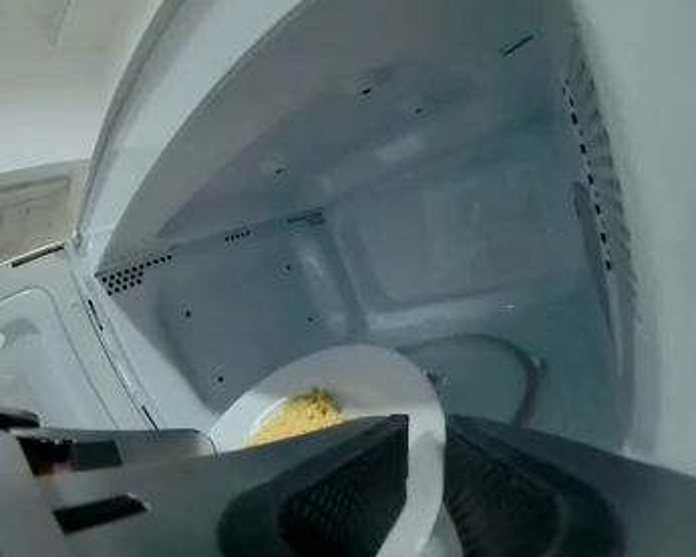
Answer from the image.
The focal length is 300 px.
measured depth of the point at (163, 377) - 23.0 centimetres.
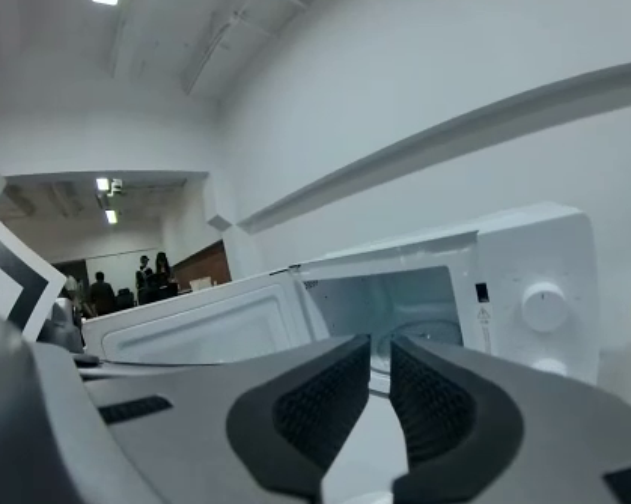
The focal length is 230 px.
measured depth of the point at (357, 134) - 125.5 centimetres.
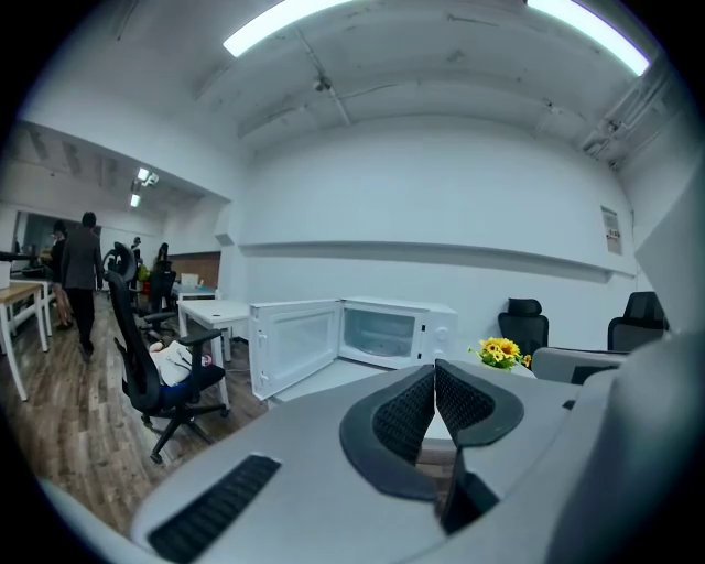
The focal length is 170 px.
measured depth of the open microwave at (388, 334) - 88.3 centimetres.
